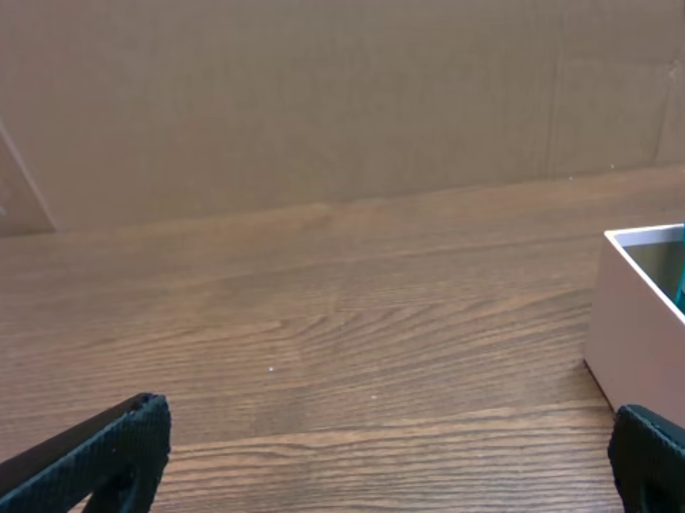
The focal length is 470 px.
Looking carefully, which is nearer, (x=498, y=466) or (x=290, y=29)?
(x=498, y=466)

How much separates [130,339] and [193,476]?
0.569 feet

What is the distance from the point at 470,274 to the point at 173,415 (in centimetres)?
27.2

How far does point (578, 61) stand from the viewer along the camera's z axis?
516 millimetres

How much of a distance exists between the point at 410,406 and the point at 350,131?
0.368 m

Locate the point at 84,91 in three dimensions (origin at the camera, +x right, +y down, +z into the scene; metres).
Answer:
(-0.292, -0.189, 0.558)

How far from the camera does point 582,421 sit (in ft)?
0.894

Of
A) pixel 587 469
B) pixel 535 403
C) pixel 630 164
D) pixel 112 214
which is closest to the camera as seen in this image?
pixel 587 469

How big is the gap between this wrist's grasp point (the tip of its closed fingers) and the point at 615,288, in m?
0.215

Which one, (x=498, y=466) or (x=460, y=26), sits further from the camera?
(x=460, y=26)

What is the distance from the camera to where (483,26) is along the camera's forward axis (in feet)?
1.650

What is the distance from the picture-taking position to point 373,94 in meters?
0.546

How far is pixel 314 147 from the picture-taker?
22.94 inches

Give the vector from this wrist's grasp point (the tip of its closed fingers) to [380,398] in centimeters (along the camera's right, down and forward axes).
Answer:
(1.8, 6.3, 22.2)

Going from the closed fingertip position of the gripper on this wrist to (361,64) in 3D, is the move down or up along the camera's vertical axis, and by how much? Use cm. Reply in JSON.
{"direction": "up", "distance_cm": 25.3}

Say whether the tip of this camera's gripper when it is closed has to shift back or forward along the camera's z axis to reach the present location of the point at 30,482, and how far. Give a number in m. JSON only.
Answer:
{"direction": "back", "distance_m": 0.030}

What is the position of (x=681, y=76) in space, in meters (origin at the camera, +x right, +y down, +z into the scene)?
(0.410, -0.219, 0.519)

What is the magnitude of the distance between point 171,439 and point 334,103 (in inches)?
15.67

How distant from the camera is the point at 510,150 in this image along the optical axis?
0.575 m

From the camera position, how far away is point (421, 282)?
42.8cm

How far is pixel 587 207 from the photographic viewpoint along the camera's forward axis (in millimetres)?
506

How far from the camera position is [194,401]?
0.344 m

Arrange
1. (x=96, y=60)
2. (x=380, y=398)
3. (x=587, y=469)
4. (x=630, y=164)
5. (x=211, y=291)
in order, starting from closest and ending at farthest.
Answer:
(x=587, y=469) < (x=380, y=398) < (x=211, y=291) < (x=96, y=60) < (x=630, y=164)

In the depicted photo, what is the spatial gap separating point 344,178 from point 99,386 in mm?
358

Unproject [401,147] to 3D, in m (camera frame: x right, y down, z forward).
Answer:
(0.075, -0.137, 0.578)

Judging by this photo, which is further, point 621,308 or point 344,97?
point 344,97

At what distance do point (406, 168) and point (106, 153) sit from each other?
0.370 m
